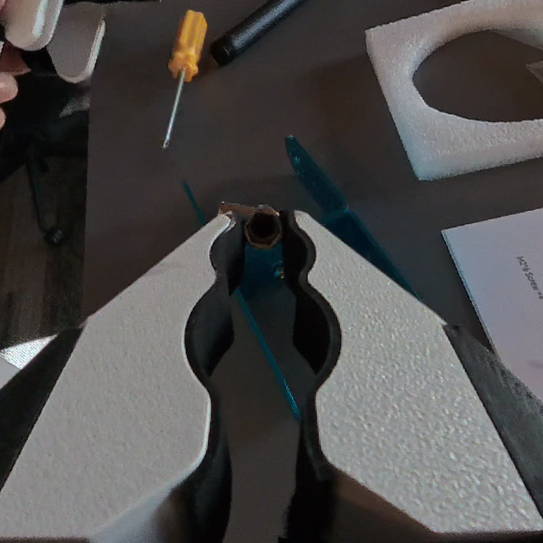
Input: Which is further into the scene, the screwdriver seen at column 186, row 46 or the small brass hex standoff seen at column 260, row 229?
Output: the screwdriver
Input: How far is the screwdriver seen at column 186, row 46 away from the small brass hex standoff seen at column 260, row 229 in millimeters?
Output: approximately 234 mm
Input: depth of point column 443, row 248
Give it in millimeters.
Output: approximately 233 mm
